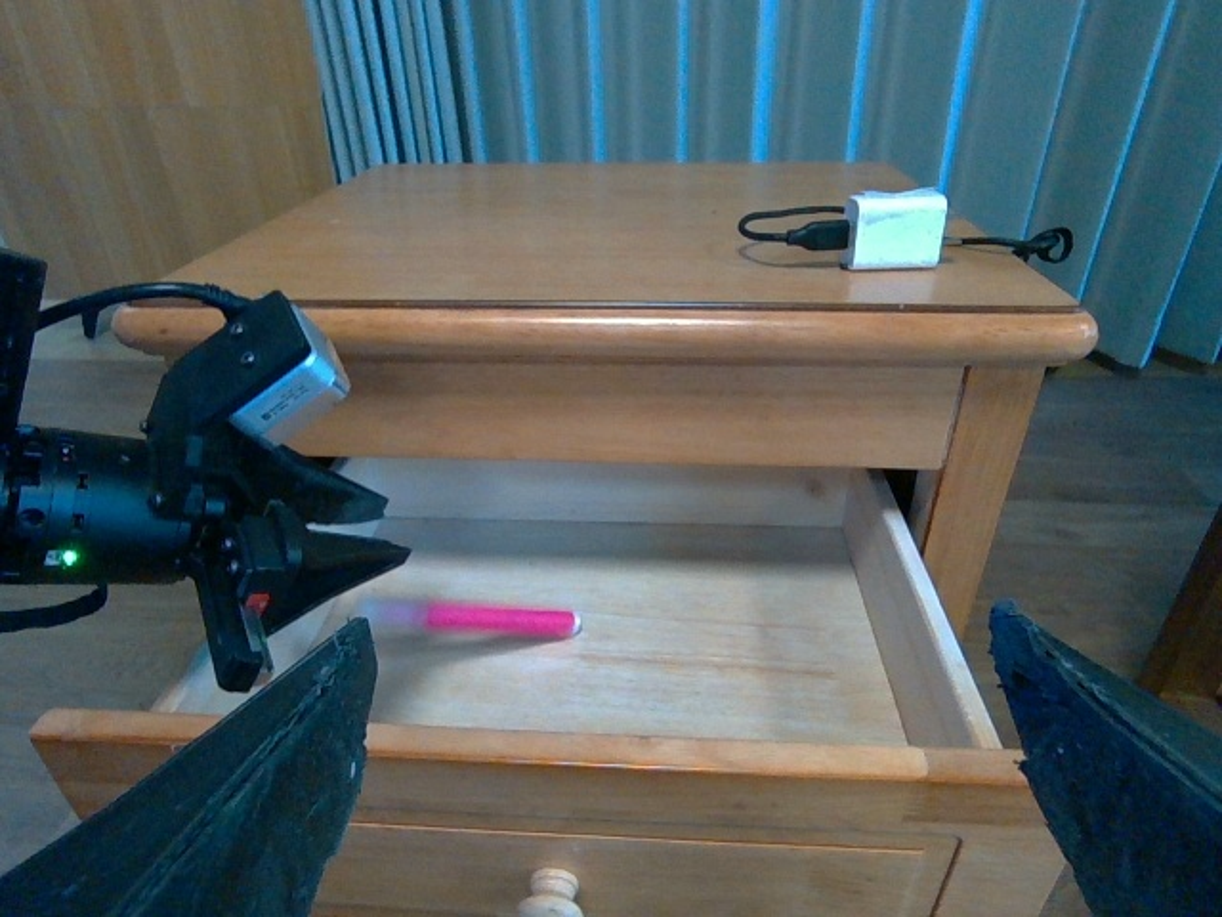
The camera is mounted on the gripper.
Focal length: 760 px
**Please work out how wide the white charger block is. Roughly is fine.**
5 cm

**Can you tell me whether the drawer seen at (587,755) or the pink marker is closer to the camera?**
the drawer

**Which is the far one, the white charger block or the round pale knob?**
the white charger block

